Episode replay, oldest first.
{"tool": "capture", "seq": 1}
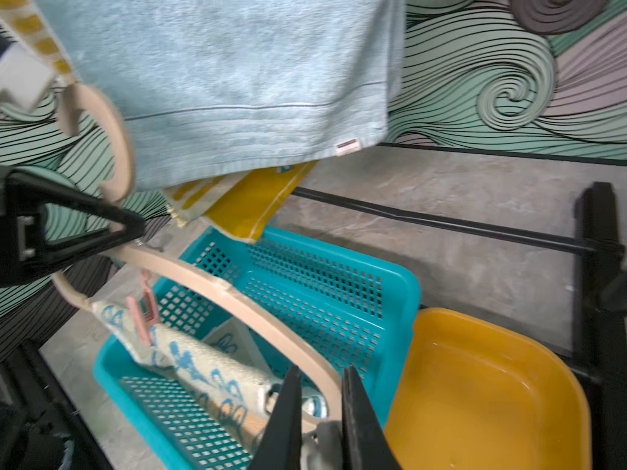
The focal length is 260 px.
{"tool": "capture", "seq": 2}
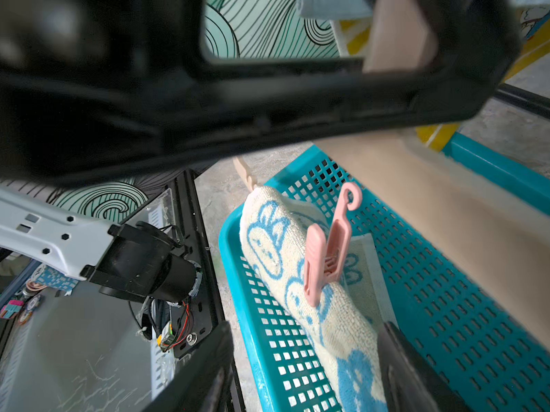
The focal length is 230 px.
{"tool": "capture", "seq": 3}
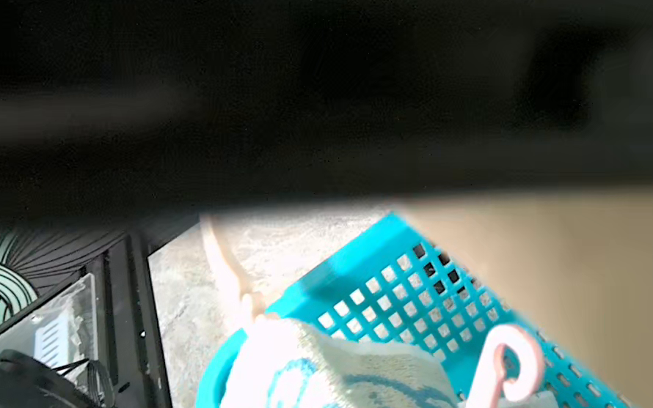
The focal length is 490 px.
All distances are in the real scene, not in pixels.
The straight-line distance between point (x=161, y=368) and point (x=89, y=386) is 6.8 centimetres.
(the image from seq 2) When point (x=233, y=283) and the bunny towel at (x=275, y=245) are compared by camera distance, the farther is point (x=233, y=283).
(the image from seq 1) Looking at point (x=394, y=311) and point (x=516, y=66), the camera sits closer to point (x=394, y=311).
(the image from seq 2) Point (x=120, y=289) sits 30.2 centimetres from the camera.
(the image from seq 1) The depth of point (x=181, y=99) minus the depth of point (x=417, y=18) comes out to -20.5 centimetres.
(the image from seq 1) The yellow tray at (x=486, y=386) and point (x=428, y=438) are 8.6 centimetres apart.
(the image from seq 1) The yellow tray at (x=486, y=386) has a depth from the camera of 30.0 centimetres.
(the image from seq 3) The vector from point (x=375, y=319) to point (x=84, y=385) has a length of 30.5 centimetres.
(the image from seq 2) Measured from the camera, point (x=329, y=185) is 32.1 centimetres away.
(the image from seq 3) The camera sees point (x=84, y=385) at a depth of 45.8 centimetres.
